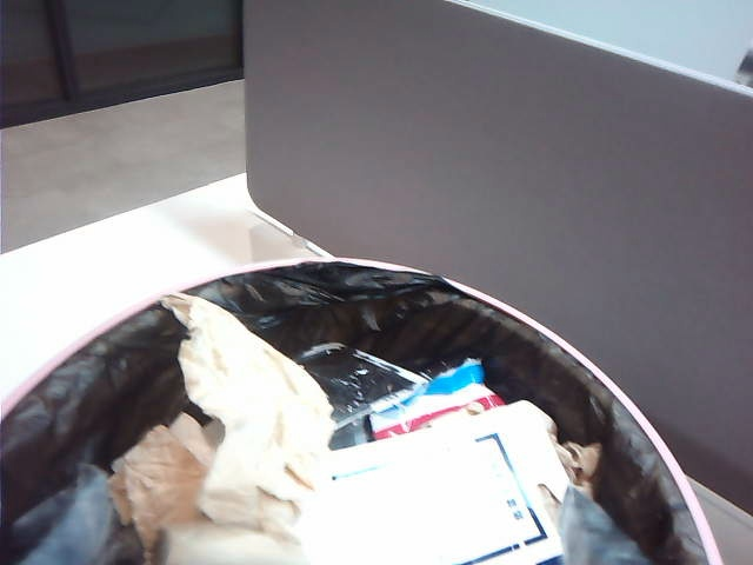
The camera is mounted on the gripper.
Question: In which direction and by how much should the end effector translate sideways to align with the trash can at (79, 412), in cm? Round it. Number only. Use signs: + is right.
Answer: -10

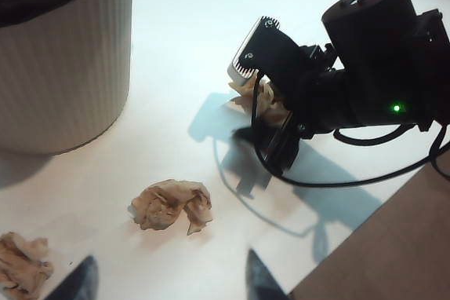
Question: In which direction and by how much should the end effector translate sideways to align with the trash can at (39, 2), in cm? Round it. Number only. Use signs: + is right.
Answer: -8

